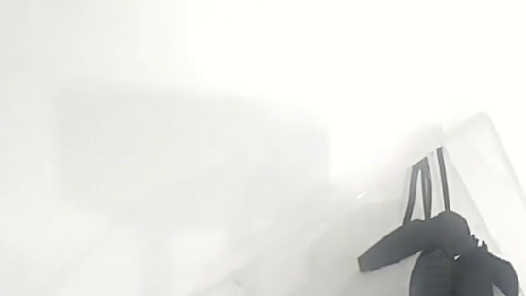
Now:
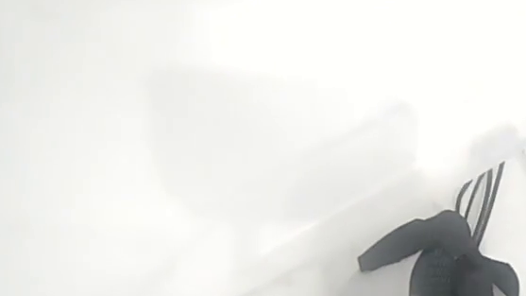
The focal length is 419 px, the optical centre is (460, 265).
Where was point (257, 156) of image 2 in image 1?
[261, 142]
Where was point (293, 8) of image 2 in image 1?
[303, 17]
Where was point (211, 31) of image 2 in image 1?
[227, 28]
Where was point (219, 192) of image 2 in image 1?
[223, 173]
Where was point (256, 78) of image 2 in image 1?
[265, 73]
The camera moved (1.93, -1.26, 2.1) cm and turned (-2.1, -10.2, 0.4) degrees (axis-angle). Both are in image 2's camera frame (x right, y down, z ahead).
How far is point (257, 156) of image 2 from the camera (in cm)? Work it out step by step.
In image 1: (261, 142)
Lens distortion: small
Without the rotation = (261, 142) rotated by (2.1, 10.2, -0.4) degrees = (344, 135)
Shift in x = 344 - 257 = 87 px
Pixels from centre = 344 - 460 = -116 px
Depth = (focal length · move right - pixels from centre · move ahead) / shift = (419 · 1.93 - (-116) · 2.1) / 87 = (808.67 - (-243.6)) / 87 = 1052.27 / 87 = 12.1 cm
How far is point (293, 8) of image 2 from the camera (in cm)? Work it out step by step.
In image 1: (303, 17)
Lens distortion: small
Without the rotation = (303, 17) rotated by (2.1, 10.2, -0.4) degrees = (379, 10)
Shift in x = 379 - 293 = 86 px
Pixels from centre = 379 - 460 = -81 px
Depth = (focal length · move right - pixels from centre · move ahead) / shift = (419 · 1.93 - (-81) · 2.1) / 86 = (808.67 - (-170.1)) / 86 = 978.77 / 86 = 11.4 cm
